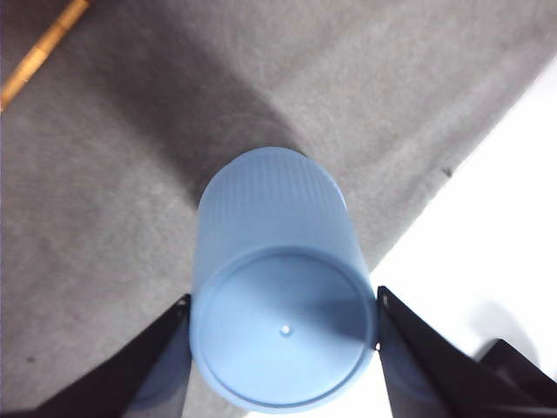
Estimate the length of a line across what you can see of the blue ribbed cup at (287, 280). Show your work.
Actual size ≈ 5.3 cm
Opposite edges: (193, 280), (368, 280)
Size in pixels = 368 - 193 = 175 px
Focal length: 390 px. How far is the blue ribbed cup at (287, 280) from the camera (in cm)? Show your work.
Distance = focal length × actual size / size in pixels = 390 × 5.3 / 175 = 11.8 cm
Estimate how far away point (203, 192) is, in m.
0.27
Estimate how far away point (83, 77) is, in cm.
23.9
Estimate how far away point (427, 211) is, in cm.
29.6
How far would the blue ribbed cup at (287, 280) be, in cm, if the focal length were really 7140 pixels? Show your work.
Distance = focal length × actual size / size in pixels = 7140 × 5.3 / 175 = 216.2 cm
